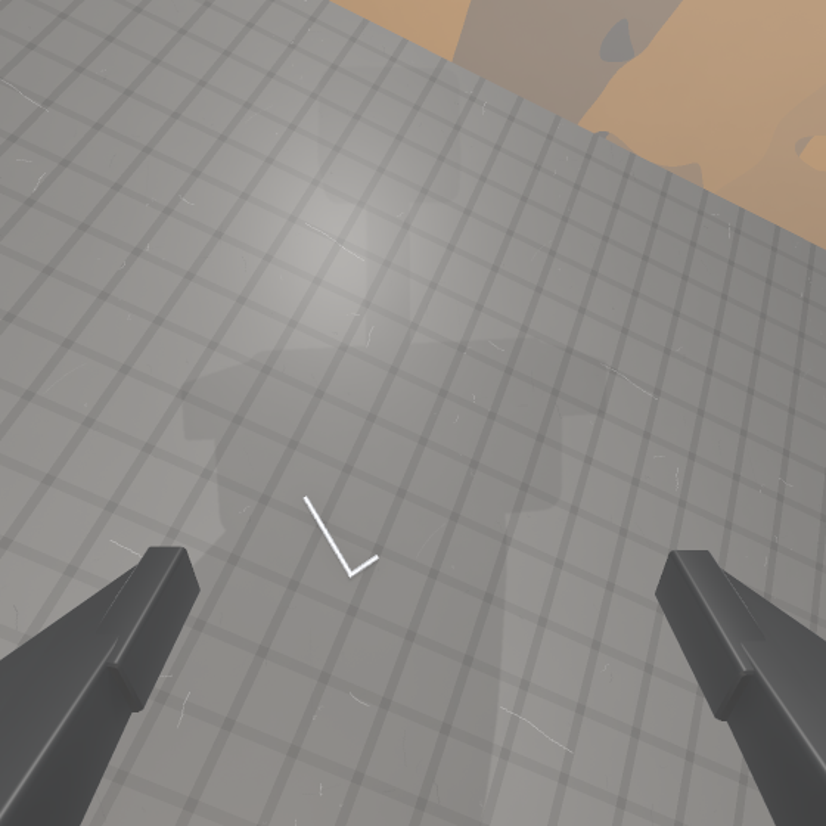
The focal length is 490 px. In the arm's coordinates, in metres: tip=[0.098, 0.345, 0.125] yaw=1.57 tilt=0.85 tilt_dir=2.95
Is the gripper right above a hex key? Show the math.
Hex key: pixel (334, 546)
Where the gripper would land if lowered vertically: (356, 566)
Gap right in the picture ~ -0.014 m
Gap up in the picture ~ 0.012 m
Picture right, in the arm's axes = (cos(yaw), sin(yaw)) = (cos(1.57), sin(1.57)) = (0.001, 1.000)
Picture up, in the arm's axes = (-sin(yaw), cos(yaw)) = (-1.000, 0.001)
Move = gap right * picture right + gap up * picture up = -0.014 * (0.001, 1.000) + 0.012 * (-1.000, 0.001) = (-0.012, -0.014) m
Goal = tip + move = (0.098, 0.345) + (-0.012, -0.014) = (0.086, 0.331) m
Length of the move = sqrt((-0.012)**2 + (-0.014)**2) = 0.018 m
Lined up (within 0.02 m)? 0.018 < 0.02, so yes
